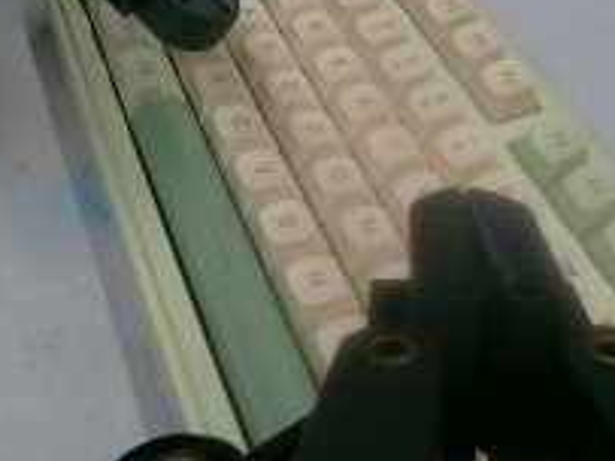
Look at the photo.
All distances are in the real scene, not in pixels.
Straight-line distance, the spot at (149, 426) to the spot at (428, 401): 12.3 centimeters.
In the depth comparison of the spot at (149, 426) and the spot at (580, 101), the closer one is the spot at (149, 426).
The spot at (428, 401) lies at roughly 6.4 centimeters from the camera.
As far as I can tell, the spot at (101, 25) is 21.9 centimeters from the camera.
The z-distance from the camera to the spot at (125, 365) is 18.2 centimeters.
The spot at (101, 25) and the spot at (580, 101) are 18.0 centimeters apart.
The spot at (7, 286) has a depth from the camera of 19.4 centimeters.
